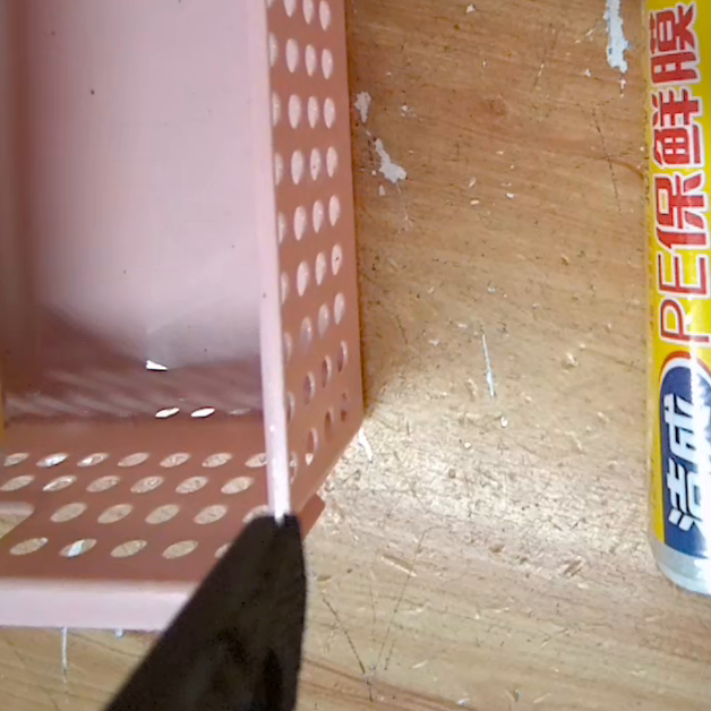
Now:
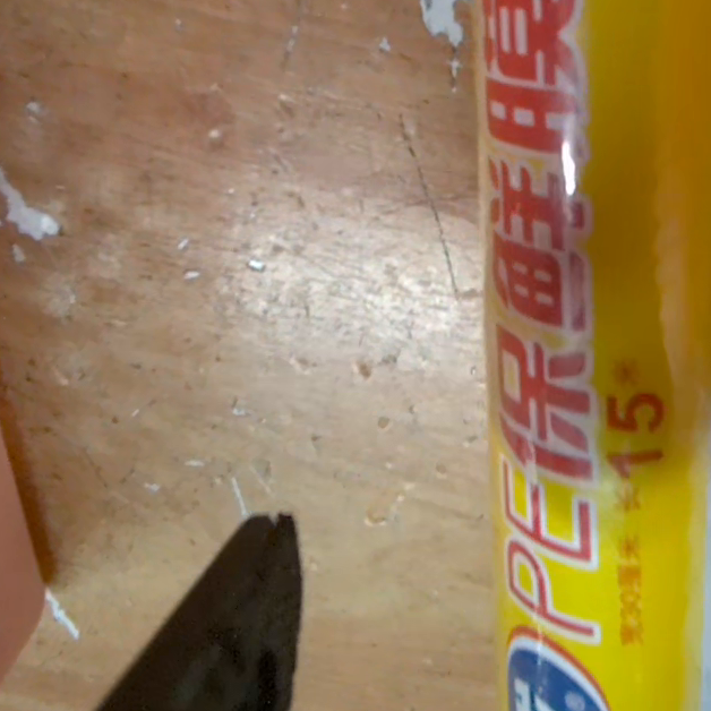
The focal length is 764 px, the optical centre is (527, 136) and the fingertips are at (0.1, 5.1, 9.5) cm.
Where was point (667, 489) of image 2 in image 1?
out of view
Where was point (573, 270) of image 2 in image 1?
[694, 134]
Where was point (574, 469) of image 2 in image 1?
[697, 240]
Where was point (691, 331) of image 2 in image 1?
out of view
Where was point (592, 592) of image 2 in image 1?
[708, 313]
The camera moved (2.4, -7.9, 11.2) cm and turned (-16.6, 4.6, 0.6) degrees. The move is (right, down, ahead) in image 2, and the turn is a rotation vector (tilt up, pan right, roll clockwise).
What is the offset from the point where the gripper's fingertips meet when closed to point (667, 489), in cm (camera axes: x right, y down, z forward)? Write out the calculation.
In image 1: out of view, so can't triangulate
Depth ~ 10.5 cm
Right of the camera ~ 1.9 cm
Down from the camera ~ 4.5 cm
From the fingertips = (right, down, depth) - fingertips = (1.9, 4.5, 10.5) - (0.1, 5.1, 9.5) = (1.8, -0.6, 1.0) cm
Is that point where the fingertips would close? maybe
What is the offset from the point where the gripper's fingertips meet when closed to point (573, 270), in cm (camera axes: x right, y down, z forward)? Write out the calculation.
In image 1: (694, 134)
Lens distortion: small
Without the rotation = (694, 134) rotated by (16.6, -4.6, -0.6) degrees = (635, -94)
Shift in y = -94 - 270 = -364 px
Pixels from centre = -94 - 136 = -230 px
Depth = (focal length * move down - pixels from centre * move ahead) / shift = (764 * (-7.9) - (-230) * 11.2) / (-364) = (-6035.6 - (-2576)) / (-364) = -3459.6 / (-364) = 9.5 cm
Right of the camera = (x - centre x) * depth / focal length = (573 - 527) * 9.5 / 764 = 0.6 cm
Down from the camera = (y - centre y) * depth / focal length = (270 - 136) * 9.5 / 764 = 1.7 cm
From the fingertips = (right, down, depth) - fingertips = (0.6, 1.7, 9.5) - (0.1, 5.1, 9.5) = (0.5, -3.4, 0.0) cm
Is that point where the fingertips would close? no
